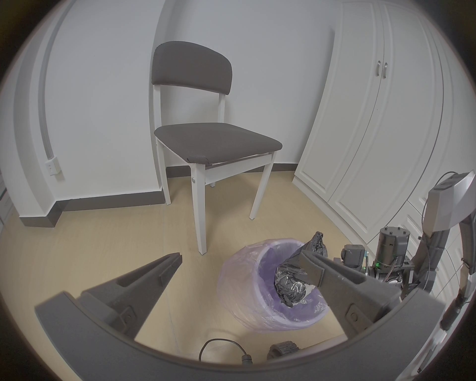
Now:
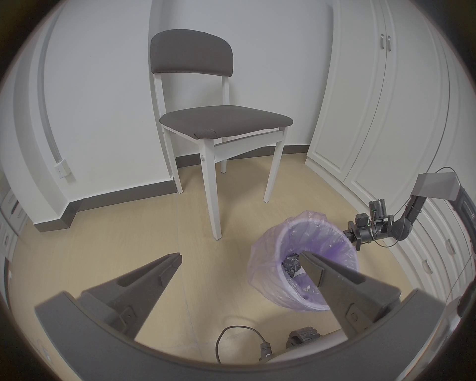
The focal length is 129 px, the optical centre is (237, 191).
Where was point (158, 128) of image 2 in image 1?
[151, 139]
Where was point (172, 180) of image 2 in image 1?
[161, 191]
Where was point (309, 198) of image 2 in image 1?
[294, 216]
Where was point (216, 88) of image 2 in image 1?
[212, 104]
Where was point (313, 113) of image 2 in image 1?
[303, 134]
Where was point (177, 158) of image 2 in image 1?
[167, 168]
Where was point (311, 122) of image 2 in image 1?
[301, 142]
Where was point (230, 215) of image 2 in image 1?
[216, 231]
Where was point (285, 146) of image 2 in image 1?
[274, 165]
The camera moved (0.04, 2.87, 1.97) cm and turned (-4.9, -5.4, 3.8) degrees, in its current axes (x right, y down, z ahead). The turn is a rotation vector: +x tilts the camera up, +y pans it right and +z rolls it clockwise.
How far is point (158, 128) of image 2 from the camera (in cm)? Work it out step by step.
Match in image 1: (151, 139)
Lens distortion: too large to triangulate
Estimated depth ≈ 47.7 cm
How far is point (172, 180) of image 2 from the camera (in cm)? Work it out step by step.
Match in image 1: (161, 191)
Lens distortion: too large to triangulate
Estimated depth ≈ 64.9 cm
